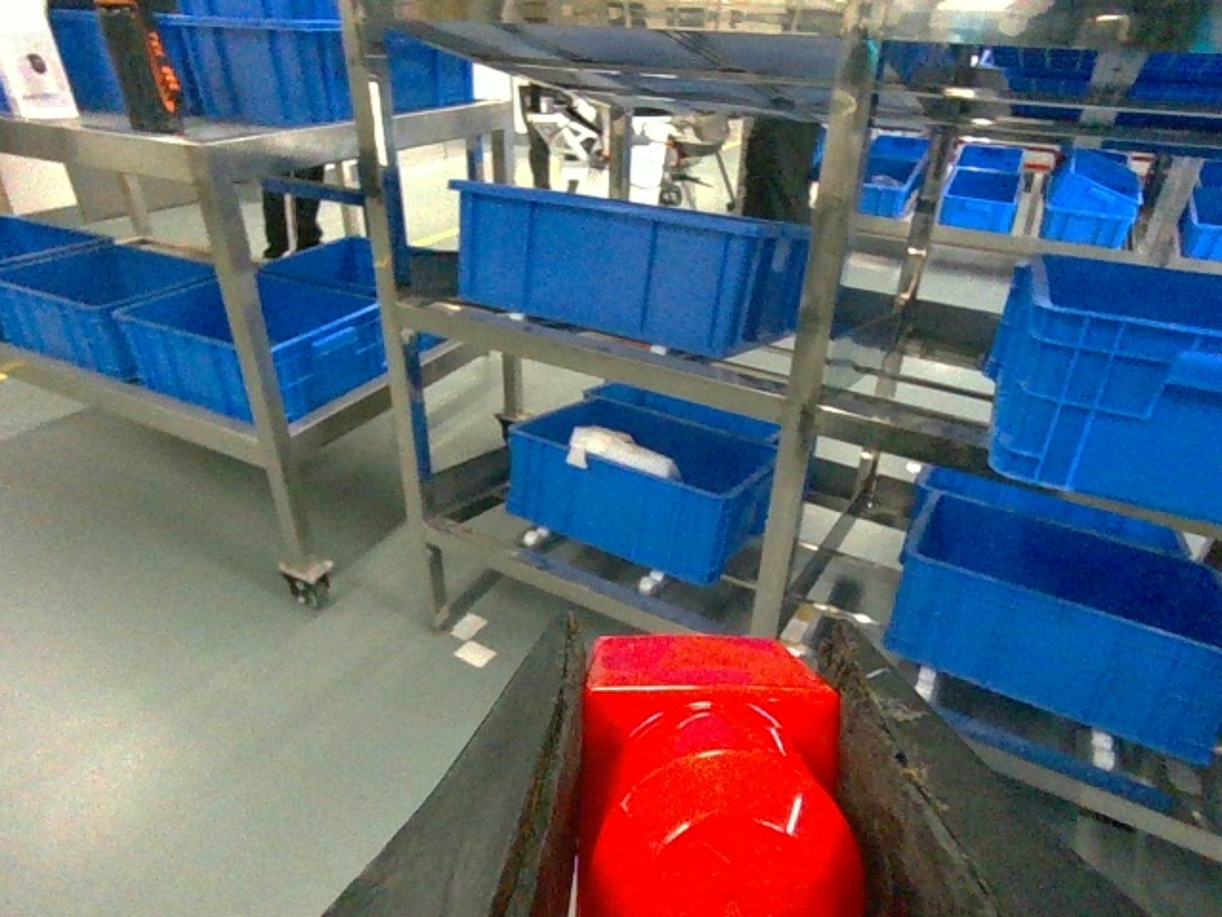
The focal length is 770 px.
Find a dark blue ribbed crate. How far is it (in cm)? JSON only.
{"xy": [631, 260], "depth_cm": 103.3}
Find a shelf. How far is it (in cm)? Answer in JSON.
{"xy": [820, 325], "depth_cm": 86.3}
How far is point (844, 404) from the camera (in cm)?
91.2
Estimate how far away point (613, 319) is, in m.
1.075
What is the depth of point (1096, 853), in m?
1.203
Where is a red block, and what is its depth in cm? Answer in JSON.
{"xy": [711, 772], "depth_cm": 7.7}
